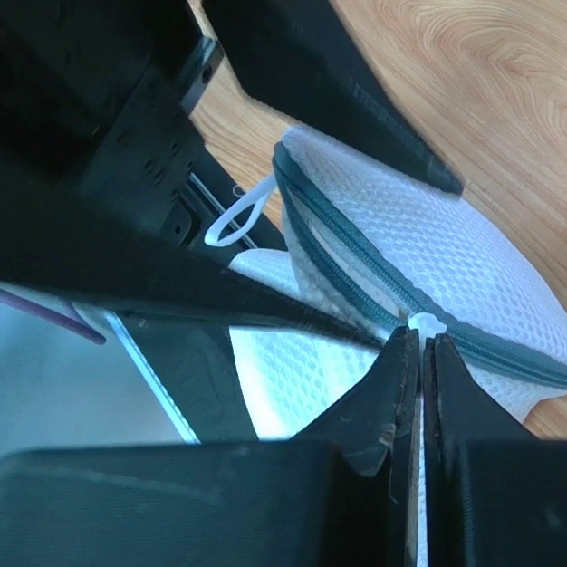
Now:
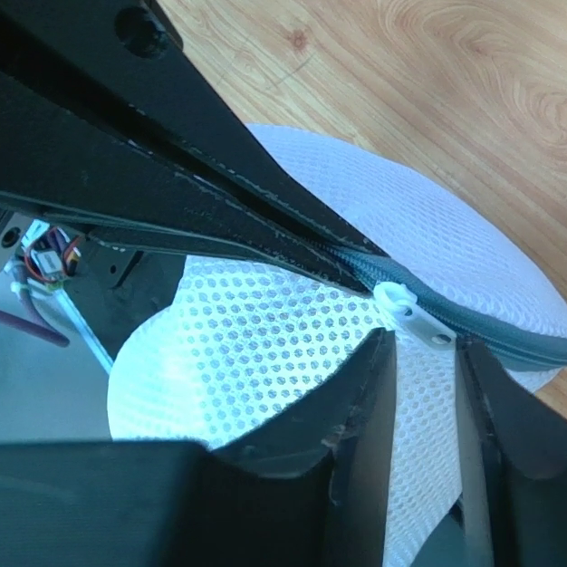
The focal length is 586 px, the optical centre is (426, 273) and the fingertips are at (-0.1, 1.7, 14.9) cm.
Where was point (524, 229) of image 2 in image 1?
[554, 244]
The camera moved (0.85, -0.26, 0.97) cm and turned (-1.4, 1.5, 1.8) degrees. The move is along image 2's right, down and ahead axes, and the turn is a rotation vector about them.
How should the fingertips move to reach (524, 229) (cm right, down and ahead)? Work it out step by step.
Same point in image 1: (554, 244)
Lens distortion: small
Without the rotation = (554, 244) rotated by (1.4, -1.5, -1.8) degrees = (537, 226)
Shift in x = 537 - 524 = 13 px
Pixels from centre = 537 - 426 = 111 px
Depth = (focal length * move right - pixels from centre * move ahead) / shift = (586 * 0.85 - 111 * 0.97) / 13 = (498.1 - 107.67) / 13 = 390.43 / 13 = 30.0 cm
Right of the camera = (x - centre x) * depth / focal length = (524 - 426) * 30.0 / 586 = 5.0 cm
Down from the camera = (y - centre y) * depth / focal length = (229 - 273) * 30.0 / 586 = -2.3 cm
Offset = (right, down, depth) - fingertips = (5.0, -2.3, 30.0) - (-0.1, 1.7, 14.9) = (5.1, -4.0, 15.1) cm
Between the fingers? no
